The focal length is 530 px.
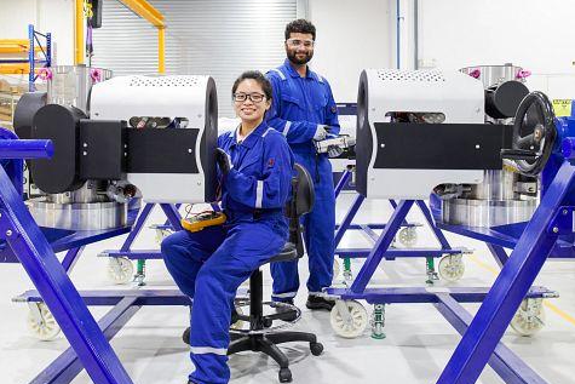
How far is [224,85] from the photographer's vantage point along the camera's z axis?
10961mm

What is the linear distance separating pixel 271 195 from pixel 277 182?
58 millimetres

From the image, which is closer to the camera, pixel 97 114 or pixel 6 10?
pixel 97 114

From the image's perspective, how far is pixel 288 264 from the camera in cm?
292

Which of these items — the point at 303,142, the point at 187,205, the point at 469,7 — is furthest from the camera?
the point at 469,7

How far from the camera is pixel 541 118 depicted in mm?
1410

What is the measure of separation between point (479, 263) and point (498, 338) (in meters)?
3.30

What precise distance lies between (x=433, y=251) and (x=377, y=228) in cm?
118

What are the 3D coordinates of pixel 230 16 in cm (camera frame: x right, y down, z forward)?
(-116, -357, 1074)

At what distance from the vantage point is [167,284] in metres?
3.98

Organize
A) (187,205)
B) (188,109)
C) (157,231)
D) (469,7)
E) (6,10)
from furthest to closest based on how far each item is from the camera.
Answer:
(6,10) → (469,7) → (157,231) → (187,205) → (188,109)

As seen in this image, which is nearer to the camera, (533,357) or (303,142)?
(533,357)

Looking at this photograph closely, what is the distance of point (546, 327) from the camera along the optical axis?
2855 millimetres

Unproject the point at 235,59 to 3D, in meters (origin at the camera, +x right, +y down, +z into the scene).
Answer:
(-1.07, -2.71, 10.84)

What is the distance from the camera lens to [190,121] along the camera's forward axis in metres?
2.11

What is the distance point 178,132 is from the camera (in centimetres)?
209

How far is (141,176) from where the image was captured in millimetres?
2126

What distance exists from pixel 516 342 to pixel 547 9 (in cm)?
649

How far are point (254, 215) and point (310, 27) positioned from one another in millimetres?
1403

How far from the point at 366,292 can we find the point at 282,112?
1.14 metres

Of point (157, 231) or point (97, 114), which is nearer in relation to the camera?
point (97, 114)

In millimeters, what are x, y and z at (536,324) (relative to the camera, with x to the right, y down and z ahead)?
(1244, 658, 2660)

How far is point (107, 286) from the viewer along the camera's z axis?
3763 mm
